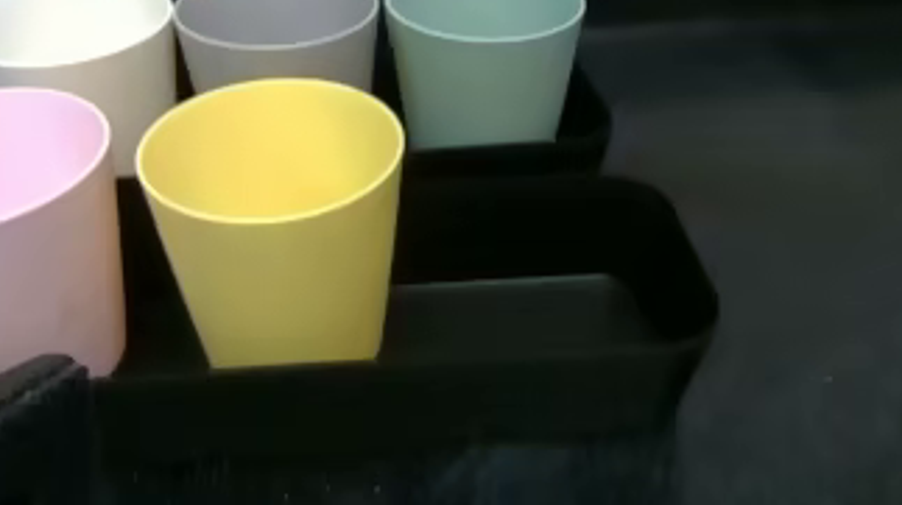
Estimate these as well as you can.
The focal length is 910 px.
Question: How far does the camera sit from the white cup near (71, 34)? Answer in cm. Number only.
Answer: 36.0

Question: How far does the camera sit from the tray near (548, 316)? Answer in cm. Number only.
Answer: 32.7

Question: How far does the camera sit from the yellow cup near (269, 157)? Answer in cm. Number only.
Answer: 28.7

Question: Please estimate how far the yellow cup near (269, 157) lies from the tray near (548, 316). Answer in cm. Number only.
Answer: 11.5

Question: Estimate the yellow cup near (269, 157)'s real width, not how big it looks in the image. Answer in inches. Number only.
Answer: 2.5

